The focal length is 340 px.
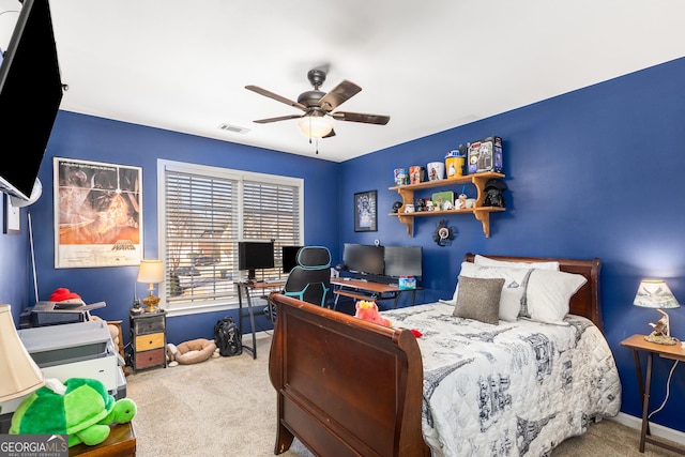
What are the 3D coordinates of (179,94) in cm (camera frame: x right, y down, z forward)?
(-142, -116, 298)

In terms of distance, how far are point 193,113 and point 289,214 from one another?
2.00 meters

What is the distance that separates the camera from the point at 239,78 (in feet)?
8.81

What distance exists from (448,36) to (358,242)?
340 centimetres

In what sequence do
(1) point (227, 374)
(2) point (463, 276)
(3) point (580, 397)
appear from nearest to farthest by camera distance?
(3) point (580, 397)
(2) point (463, 276)
(1) point (227, 374)

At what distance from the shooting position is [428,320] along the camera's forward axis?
2.53m

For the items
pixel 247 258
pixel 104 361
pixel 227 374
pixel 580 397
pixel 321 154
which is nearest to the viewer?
pixel 104 361

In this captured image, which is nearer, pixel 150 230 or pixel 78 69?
pixel 78 69

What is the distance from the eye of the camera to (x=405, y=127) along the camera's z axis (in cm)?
388

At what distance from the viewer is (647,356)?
248 centimetres

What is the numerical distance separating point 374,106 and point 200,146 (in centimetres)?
223

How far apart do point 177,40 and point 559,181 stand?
314cm

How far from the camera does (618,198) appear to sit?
8.67 ft

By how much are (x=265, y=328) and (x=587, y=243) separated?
382cm

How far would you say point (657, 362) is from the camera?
243cm

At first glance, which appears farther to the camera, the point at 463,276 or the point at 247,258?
the point at 247,258

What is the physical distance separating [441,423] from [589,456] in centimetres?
143

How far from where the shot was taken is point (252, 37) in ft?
7.02

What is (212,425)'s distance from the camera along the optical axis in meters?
2.47

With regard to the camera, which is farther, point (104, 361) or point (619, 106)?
point (619, 106)

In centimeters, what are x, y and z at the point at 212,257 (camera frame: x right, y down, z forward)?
(-163, 36, 432)

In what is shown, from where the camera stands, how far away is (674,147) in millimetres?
2381

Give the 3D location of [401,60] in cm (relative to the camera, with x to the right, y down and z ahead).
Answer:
(42, -118, 242)
